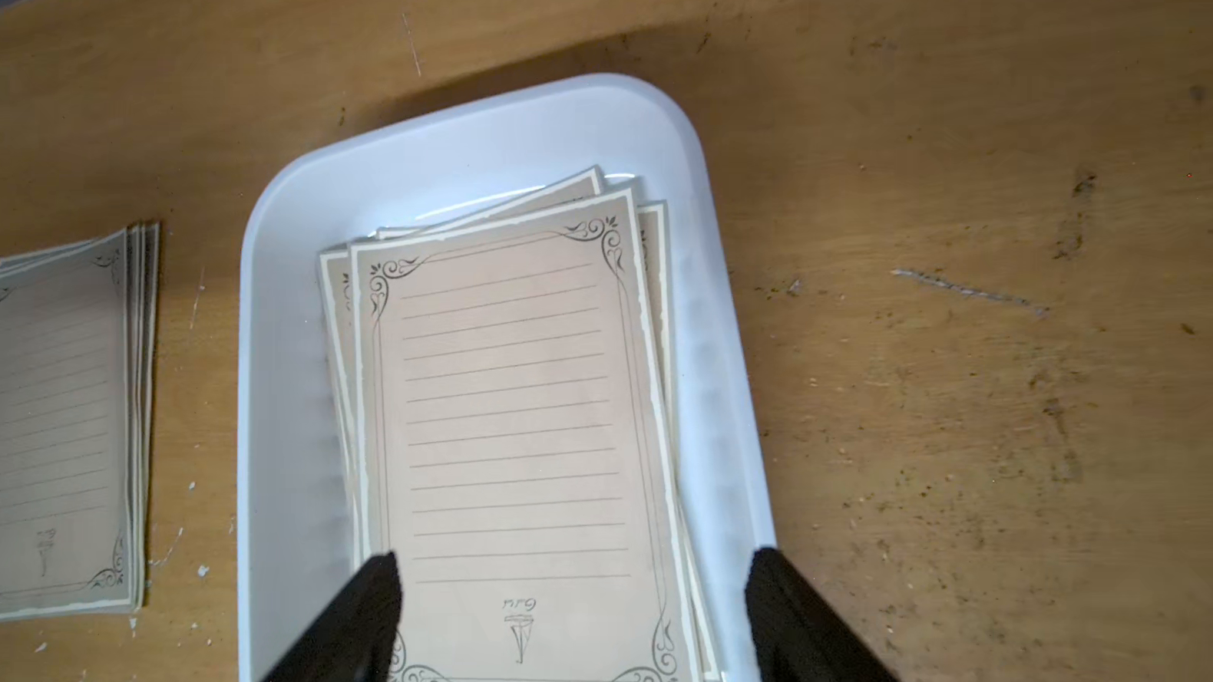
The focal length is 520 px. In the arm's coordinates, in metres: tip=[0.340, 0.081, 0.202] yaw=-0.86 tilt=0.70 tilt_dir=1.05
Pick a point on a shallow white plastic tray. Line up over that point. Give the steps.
Shallow white plastic tray: pixel (283, 390)
Where the gripper would land: (655, 461)
Error right in the picture ≈ -0.196 m
Error up in the picture ≈ 0.031 m
Picture right, in the arm's axes = (cos(yaw), sin(yaw)) = (cos(-0.86), sin(-0.86)) = (0.652, -0.758)
Picture up, in the arm's axes = (-sin(yaw), cos(yaw)) = (0.758, 0.652)
Move = error right × picture right + error up × picture up = -0.196 × (0.652, -0.758) + 0.031 × (0.758, 0.652) = (-0.104, 0.169) m
Goal = tip + move = (0.340, 0.081) + (-0.104, 0.169) = (0.236, 0.250) m
Distance to move = √((-0.104)² + 0.169²) = 0.198 m
Already lined up (within 0.02 m)? 0.198 ≥ 0.02, so no
